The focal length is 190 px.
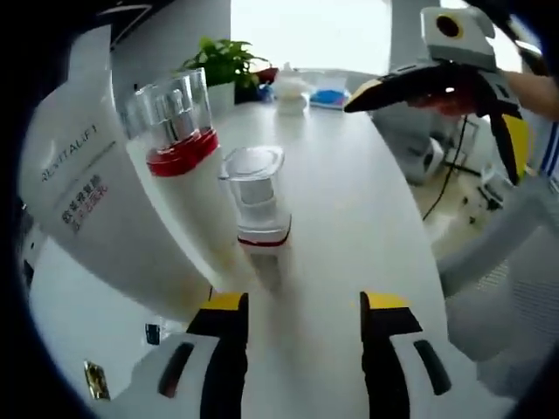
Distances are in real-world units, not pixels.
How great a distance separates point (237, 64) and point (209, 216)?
2.521 ft

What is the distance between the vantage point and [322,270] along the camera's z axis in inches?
6.82

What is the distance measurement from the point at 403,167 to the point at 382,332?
1.187 m

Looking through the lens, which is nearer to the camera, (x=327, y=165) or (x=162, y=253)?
(x=162, y=253)

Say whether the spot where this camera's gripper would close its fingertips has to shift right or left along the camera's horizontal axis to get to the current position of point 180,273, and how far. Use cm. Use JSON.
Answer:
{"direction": "left", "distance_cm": 6.6}

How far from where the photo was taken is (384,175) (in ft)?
0.944

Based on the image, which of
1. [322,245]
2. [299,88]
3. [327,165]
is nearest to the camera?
[322,245]

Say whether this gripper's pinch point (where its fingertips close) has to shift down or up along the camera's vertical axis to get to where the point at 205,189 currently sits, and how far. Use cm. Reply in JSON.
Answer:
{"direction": "up", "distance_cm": 6.4}

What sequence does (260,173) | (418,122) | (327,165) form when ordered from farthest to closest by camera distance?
(418,122)
(327,165)
(260,173)

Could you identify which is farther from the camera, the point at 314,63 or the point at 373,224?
the point at 314,63

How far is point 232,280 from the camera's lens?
6.46 inches

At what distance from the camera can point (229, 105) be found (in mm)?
684

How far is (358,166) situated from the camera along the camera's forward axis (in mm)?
307

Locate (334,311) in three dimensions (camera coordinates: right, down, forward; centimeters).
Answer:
(3.2, 8.4, 14.4)

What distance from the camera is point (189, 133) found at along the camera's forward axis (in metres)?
0.078

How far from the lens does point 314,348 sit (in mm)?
121

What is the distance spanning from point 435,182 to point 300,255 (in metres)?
2.173

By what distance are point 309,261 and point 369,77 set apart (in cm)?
219.9

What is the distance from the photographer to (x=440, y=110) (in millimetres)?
140

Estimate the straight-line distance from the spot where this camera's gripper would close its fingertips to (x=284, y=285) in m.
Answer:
0.042

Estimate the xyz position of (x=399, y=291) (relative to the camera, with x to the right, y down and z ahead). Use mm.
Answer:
(100, 75, 151)

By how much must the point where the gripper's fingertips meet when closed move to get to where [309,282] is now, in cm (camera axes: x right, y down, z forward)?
(1.4, 1.2, 4.0)

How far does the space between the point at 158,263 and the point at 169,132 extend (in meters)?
0.066

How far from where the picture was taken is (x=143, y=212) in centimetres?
6.4

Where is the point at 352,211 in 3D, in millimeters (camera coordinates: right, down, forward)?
(70, -4, 229)

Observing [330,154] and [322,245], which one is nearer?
[322,245]

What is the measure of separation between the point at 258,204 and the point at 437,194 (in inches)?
81.14
